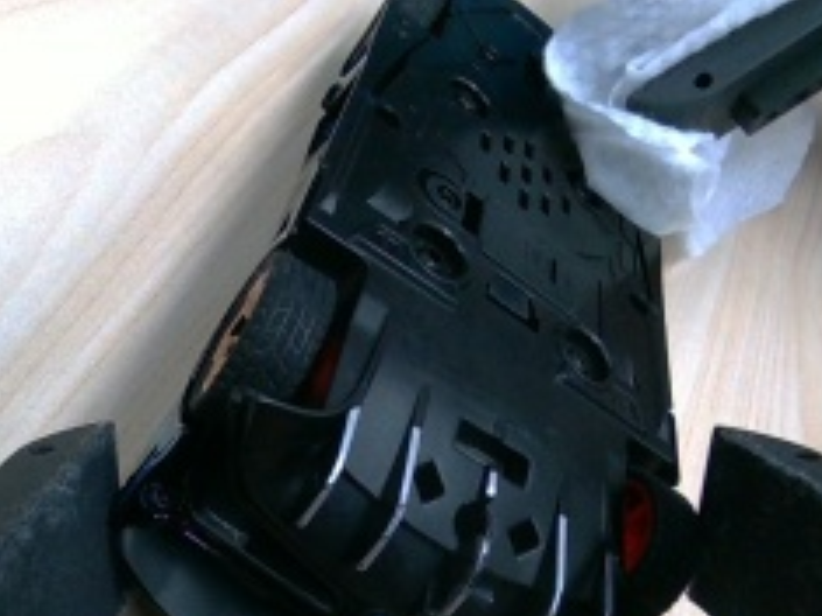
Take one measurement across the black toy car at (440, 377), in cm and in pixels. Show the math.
Real size ≈ 5.6 cm
Edges: (253, 281), (682, 502)
Size in pixels = √((682 − 253)² + (502 − 281)²) = 483 px
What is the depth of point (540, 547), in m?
0.082
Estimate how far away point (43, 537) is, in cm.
7.1
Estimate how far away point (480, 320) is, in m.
0.093
